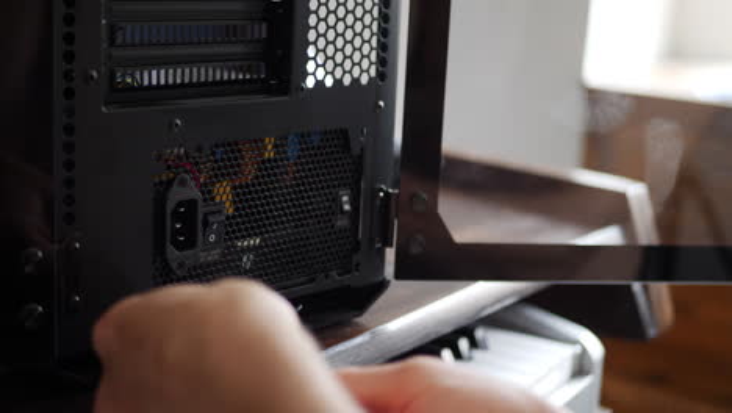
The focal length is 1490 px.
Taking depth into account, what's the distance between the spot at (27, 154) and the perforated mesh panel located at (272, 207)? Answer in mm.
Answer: 185
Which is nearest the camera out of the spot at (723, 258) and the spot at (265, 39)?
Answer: spot at (265, 39)
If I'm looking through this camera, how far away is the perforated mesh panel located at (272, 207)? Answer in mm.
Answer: 1004
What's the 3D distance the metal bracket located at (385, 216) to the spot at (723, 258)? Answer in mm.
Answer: 274
